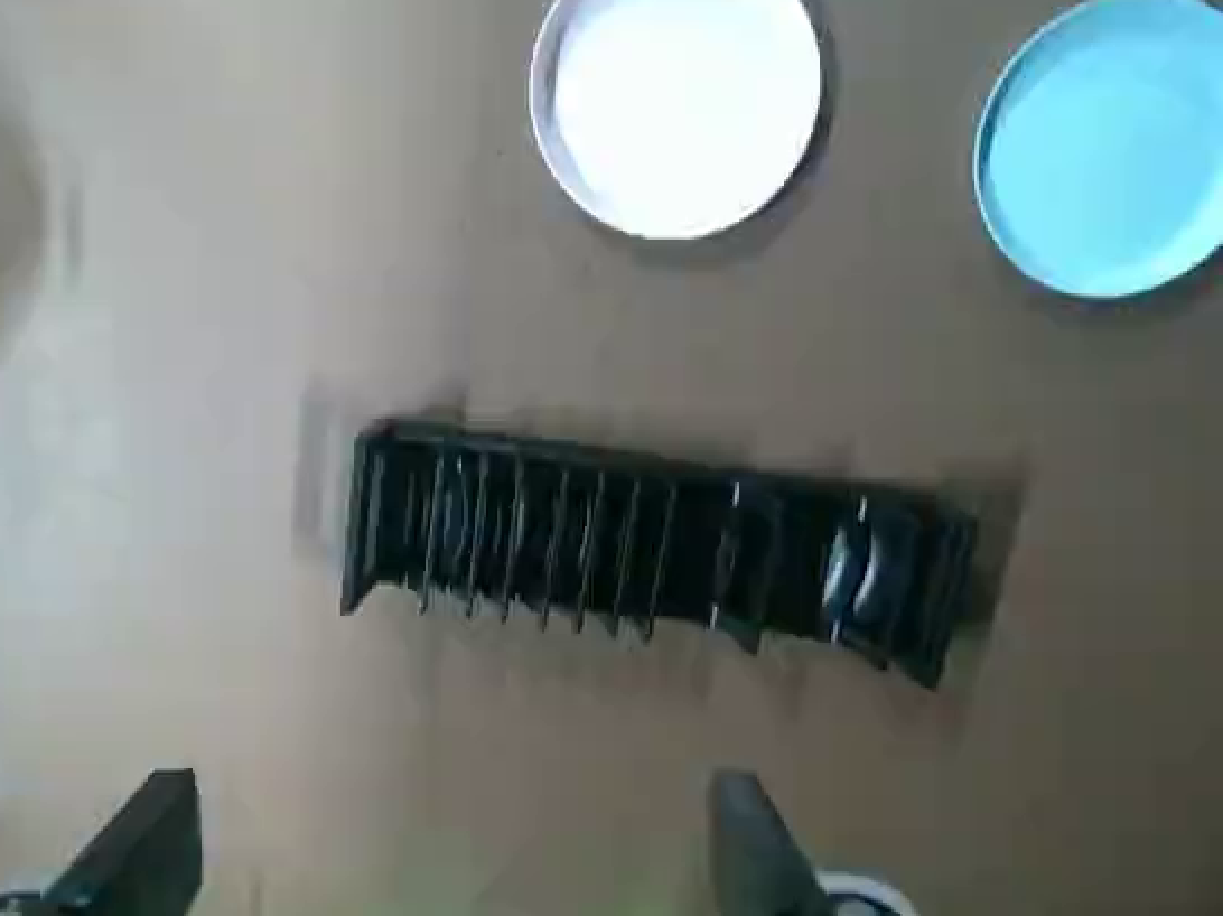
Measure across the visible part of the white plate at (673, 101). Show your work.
Real size ≈ 18.7 cm
Opposite edges: (529, 87), (820, 87)
Size in the image = 820 - 529 = 291 px
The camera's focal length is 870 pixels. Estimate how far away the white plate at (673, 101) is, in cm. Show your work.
Distance = focal length × real size / size in the image = 870 × 18.7 / 291 = 55.9 cm
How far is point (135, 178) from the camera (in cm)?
58.9
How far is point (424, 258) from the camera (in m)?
0.59
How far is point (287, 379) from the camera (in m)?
0.61
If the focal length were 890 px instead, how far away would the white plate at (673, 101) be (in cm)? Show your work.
Distance = focal length × real size / size in the image = 890 × 18.7 / 291 = 57.2 cm
